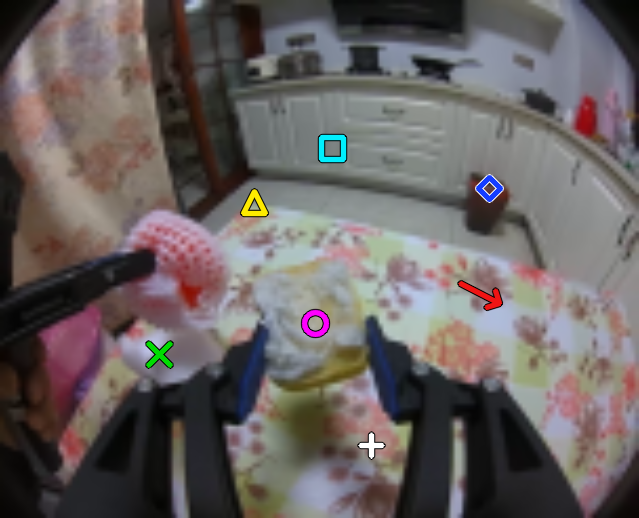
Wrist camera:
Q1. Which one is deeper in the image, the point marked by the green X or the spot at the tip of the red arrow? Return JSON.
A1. {"estimate": "spot at the tip of the red arrow"}

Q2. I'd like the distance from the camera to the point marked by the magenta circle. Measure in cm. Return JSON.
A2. {"estimate_cm": 11.2}

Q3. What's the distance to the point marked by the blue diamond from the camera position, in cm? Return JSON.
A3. {"estimate_cm": 107.0}

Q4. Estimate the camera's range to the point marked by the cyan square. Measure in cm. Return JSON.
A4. {"estimate_cm": 148.5}

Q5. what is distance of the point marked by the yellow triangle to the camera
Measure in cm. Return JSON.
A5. {"estimate_cm": 167.4}

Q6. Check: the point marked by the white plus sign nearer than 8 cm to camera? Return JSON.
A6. {"estimate": false}

